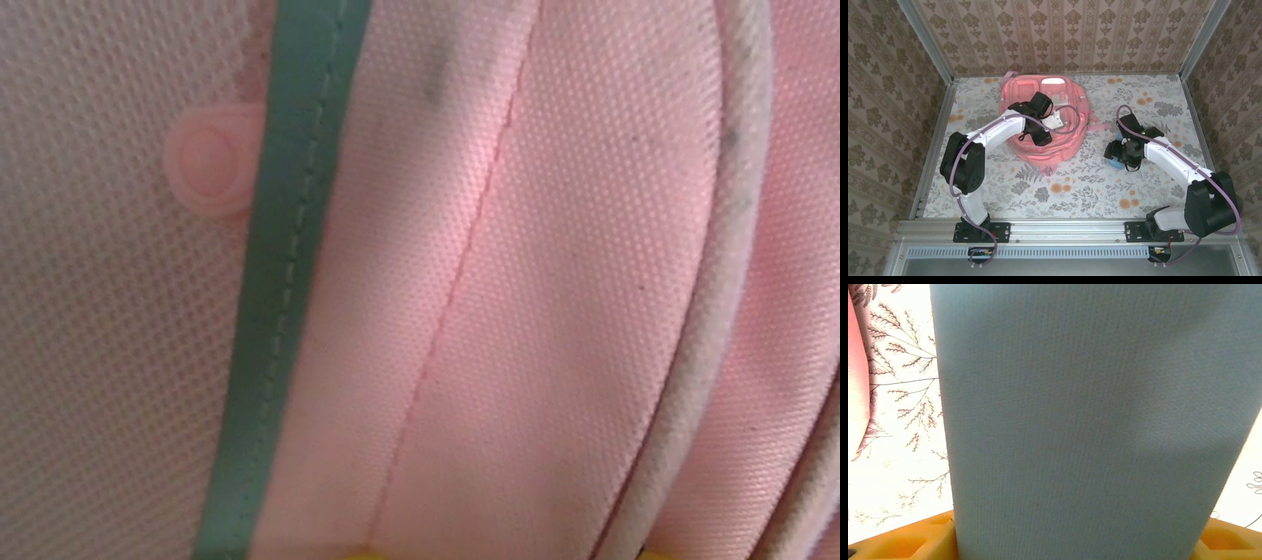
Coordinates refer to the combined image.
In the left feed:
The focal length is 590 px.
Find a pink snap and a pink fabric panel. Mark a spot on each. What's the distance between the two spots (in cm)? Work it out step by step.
Pink snap: pixel (210, 153), depth ≈ 7.7 cm
Pink fabric panel: pixel (518, 378), depth ≈ 7.8 cm
Gap in the image plane ≈ 5.0 cm
Depth gap = 7.8 - 7.7 = 0.1 cm
Distance = √(gap in the image plane² + depth gap²) = √(5.0² + 0.1²) = 5.0 cm
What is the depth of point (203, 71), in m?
0.075
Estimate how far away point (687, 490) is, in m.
0.084
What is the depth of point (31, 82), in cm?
7.6
